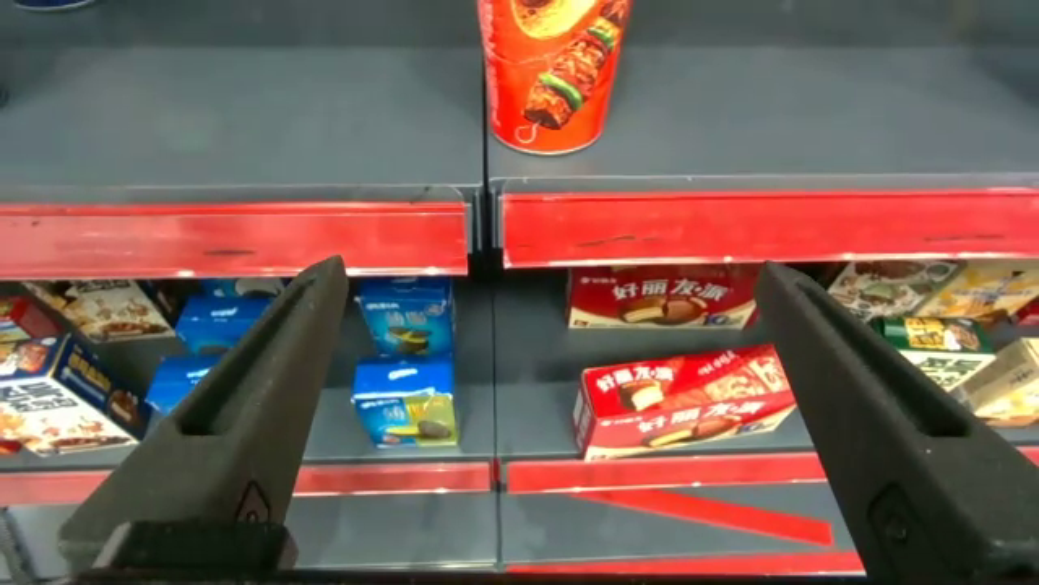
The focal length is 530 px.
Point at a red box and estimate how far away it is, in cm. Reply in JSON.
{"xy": [708, 397], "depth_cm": 54.7}
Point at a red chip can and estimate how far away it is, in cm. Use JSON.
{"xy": [549, 38], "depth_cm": 23.9}
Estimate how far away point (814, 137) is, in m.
0.303
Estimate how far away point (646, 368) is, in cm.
56.5
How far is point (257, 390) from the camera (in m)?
0.084
